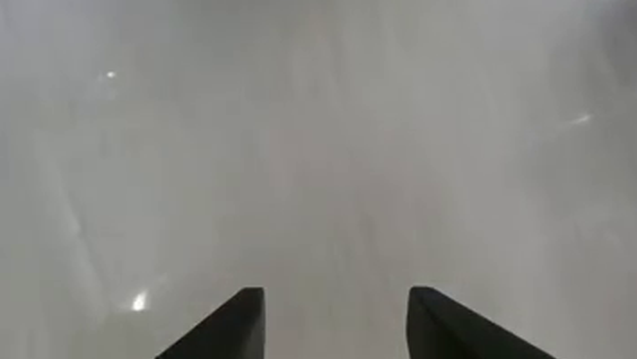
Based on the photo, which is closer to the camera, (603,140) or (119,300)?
(119,300)

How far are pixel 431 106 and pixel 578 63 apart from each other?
0.061m

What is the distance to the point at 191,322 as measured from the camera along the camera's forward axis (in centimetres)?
19.1

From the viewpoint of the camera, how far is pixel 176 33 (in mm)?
210

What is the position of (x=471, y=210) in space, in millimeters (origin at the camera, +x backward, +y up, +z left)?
(-211, -11, -54)

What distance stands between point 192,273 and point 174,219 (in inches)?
0.76

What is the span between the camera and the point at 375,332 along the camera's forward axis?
199mm

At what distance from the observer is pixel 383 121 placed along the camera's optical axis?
0.213 meters

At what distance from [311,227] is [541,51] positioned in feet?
0.360

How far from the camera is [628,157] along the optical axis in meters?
0.223

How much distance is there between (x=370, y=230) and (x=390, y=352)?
42mm

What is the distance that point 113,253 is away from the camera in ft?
0.631

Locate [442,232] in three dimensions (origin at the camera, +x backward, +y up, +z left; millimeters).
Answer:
(-208, -19, -43)

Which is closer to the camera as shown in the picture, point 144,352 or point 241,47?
point 144,352

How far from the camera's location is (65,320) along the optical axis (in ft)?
0.610

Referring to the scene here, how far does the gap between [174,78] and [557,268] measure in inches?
5.96

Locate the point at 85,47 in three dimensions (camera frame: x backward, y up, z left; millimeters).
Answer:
(-205, 46, 81)

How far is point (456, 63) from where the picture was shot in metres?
0.221

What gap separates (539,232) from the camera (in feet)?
0.699

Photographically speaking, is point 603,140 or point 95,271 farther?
point 603,140

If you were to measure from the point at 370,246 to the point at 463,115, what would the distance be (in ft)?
0.195
